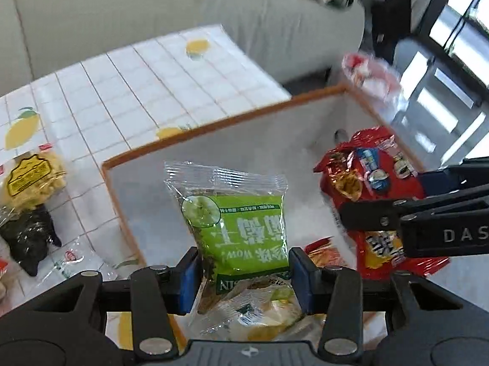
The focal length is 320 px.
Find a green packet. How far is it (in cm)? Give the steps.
Position in the image: (232, 211)
Opposite edges: (226, 169), (228, 291)
Apparent size = √((228 - 226)² + (291 - 169)²) = 122 px
Real size ≈ 5.8 cm
Distance from the camera = focal length × real size / apparent size = 320 × 5.8 / 122 = 15.2 cm
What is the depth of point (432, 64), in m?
1.76
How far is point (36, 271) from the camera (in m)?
0.27
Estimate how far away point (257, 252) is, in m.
0.14
